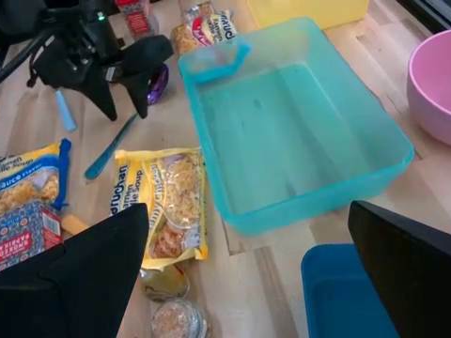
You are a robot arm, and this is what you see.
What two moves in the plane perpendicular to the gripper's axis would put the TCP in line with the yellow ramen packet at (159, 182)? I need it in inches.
3.3 inches left, then 3.0 inches down
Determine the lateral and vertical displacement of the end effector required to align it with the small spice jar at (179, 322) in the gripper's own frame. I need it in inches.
1.9 inches left, then 5.7 inches down
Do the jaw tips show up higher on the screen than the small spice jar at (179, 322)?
yes
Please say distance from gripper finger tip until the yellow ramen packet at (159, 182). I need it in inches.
9.3 inches
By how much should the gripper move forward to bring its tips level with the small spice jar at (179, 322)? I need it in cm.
8.7 centimetres
